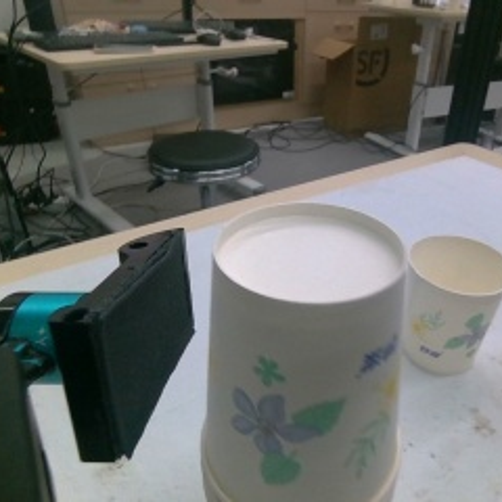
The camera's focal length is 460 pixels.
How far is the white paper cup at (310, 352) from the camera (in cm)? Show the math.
Real size ≈ 5.1 cm
Opposite edges: (210, 349), (399, 356)
Size in pixels = sqrt((399 - 210)^2 + (356 - 349)^2) = 189 px
Distance = focal length * real size / size in pixels = 460 * 5.1 / 189 = 12.4 cm
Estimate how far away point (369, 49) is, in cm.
238.4
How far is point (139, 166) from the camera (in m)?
2.147
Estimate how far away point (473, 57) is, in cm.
133.2
